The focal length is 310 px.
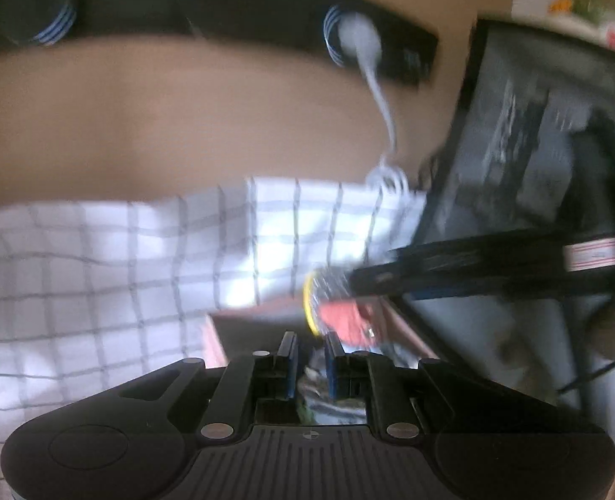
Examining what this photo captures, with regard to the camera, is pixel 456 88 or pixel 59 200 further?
pixel 456 88

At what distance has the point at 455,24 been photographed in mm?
320

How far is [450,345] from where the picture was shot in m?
0.352

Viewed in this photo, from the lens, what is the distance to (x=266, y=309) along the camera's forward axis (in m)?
0.307

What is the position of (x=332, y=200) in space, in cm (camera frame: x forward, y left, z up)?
(35.3, -2.8, 5.6)

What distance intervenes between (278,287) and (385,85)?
275 millimetres

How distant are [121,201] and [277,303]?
186 millimetres

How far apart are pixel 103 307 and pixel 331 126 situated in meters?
0.306

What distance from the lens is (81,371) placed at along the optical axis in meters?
0.223

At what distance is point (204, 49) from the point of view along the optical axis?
22.7cm

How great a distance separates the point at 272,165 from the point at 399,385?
284 millimetres

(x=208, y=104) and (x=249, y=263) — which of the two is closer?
(x=208, y=104)

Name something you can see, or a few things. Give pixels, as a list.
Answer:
- white cable (376, 90)

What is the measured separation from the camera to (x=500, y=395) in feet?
0.210

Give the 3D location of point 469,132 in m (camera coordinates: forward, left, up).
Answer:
(0.298, -0.179, 0.132)

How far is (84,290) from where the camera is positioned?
247mm

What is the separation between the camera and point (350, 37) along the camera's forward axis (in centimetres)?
22.9

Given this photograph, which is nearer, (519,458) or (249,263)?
(519,458)
